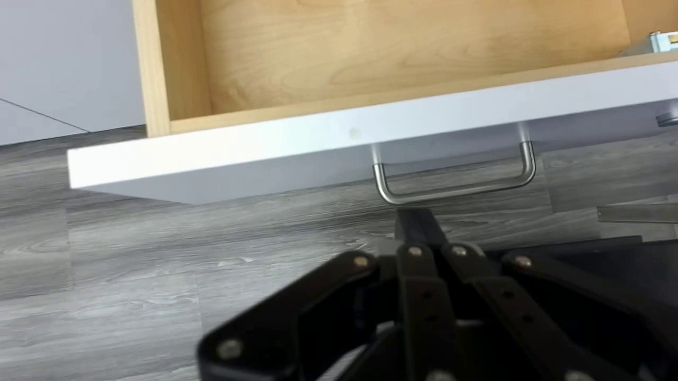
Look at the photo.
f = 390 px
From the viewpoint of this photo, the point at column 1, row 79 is 56 centimeters away.
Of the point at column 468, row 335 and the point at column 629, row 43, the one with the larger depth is the point at column 629, row 43.
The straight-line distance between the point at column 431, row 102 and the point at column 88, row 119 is 80 centimeters.
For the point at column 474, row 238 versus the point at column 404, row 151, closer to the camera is the point at column 404, row 151.
